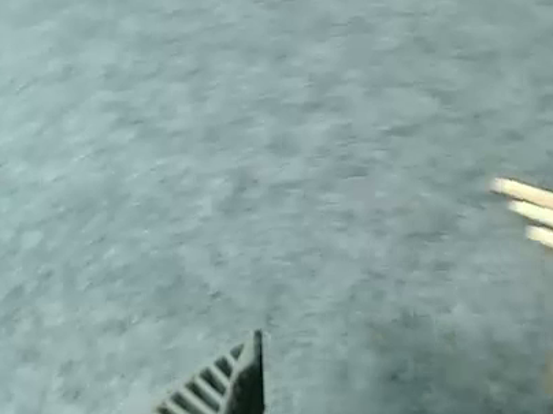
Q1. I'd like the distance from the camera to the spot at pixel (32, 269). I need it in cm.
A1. about 20.1 centimeters

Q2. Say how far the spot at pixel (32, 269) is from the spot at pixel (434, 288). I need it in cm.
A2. about 12.5 centimeters

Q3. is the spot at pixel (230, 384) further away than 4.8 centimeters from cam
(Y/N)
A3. Y

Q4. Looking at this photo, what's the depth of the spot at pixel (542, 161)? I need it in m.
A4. about 0.188 meters

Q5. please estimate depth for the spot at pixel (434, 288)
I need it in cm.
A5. about 17.7 centimeters

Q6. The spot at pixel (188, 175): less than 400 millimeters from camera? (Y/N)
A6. Y

